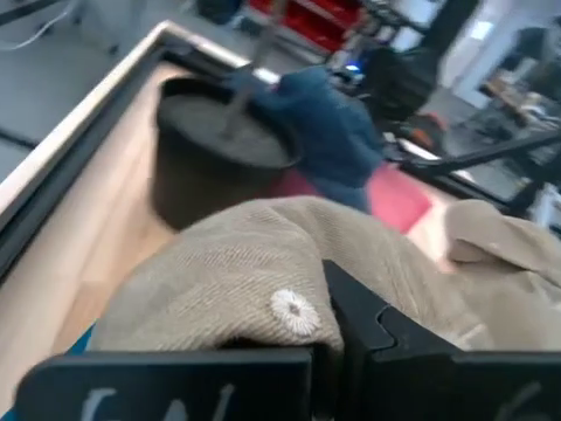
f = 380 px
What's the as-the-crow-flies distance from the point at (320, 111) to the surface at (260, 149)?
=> 7.7 centimeters
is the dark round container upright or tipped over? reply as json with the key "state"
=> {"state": "upright"}
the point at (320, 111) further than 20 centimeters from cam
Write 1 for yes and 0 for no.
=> 1
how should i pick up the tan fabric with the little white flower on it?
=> pinch a fold gently and lift
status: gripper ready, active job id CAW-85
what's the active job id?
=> CAW-85
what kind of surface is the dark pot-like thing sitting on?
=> a light wooden tabletop
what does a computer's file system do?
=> it organizes how files are stored and found on a drive.
